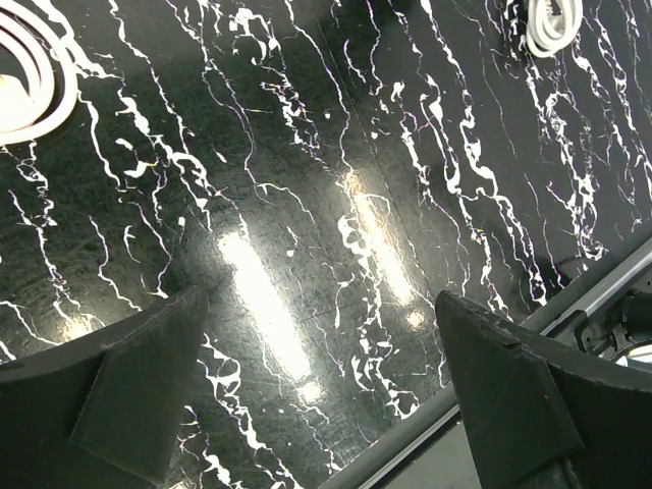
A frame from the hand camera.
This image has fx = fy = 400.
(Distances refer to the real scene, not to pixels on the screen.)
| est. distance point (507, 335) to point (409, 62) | 354 mm |
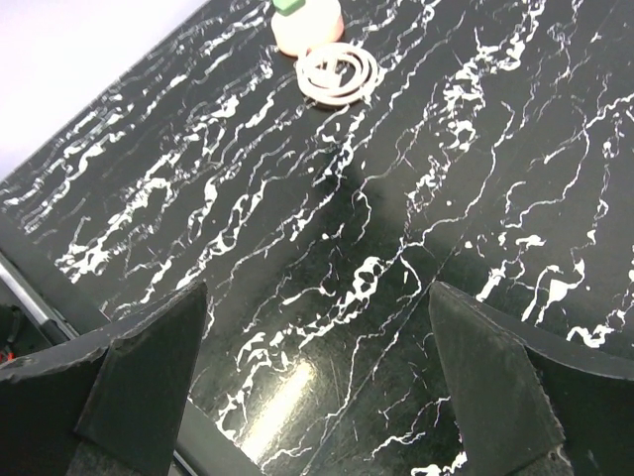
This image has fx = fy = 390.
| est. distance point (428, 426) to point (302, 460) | 100 mm |
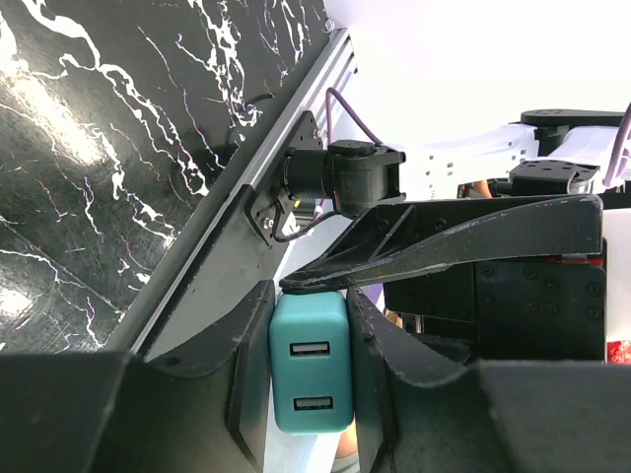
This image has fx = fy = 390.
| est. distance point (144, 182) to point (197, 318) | 146 mm |
